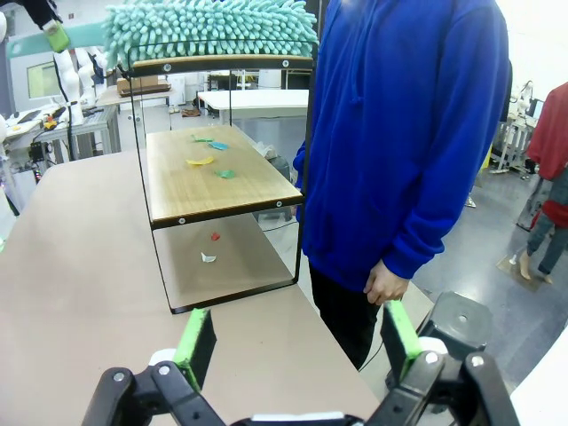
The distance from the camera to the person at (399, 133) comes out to 44.9 centimeters.
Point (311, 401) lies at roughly 34.0 centimeters from the camera.
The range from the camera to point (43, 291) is 44.3 centimeters.
